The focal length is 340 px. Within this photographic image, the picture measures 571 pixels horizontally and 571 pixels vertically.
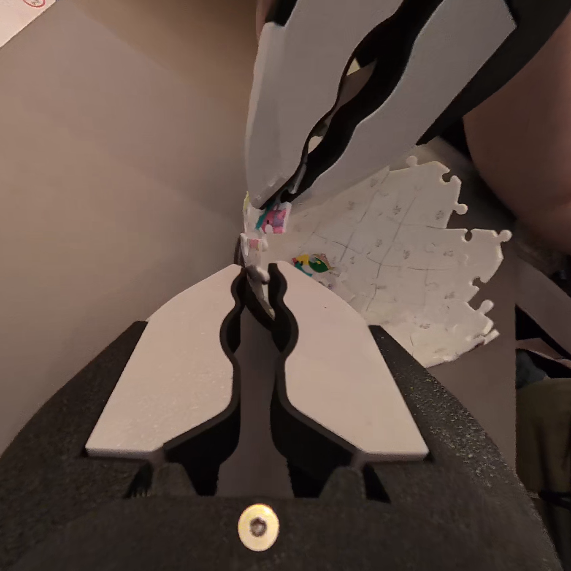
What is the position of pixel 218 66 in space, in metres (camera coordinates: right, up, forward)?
(-0.046, 0.150, 0.232)

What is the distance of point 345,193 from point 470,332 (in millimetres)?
98

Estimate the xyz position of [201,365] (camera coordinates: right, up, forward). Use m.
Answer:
(-0.020, -0.019, 0.080)

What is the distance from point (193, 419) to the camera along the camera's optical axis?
0.221 feet

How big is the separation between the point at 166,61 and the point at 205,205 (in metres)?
0.099

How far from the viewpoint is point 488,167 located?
31.2 cm

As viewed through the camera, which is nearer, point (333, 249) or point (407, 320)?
point (407, 320)

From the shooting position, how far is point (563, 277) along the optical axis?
1.708 meters

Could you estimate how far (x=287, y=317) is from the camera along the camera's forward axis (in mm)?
98

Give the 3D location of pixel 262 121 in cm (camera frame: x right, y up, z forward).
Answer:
(-0.8, 5.1, 10.7)

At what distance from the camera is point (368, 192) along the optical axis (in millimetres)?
199

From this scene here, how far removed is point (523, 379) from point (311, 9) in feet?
1.768

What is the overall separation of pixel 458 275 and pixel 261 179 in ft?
0.409

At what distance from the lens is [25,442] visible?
6.0 centimetres

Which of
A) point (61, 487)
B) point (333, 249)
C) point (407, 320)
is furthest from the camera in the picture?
point (333, 249)

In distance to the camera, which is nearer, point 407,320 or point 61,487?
point 61,487

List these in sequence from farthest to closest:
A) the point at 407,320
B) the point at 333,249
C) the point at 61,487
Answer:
the point at 333,249 > the point at 407,320 > the point at 61,487

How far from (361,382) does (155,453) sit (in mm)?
46

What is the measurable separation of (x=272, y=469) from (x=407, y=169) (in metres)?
0.178

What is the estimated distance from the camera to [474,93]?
117mm

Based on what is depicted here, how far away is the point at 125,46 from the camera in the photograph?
0.202 m

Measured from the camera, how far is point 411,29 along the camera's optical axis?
102 mm
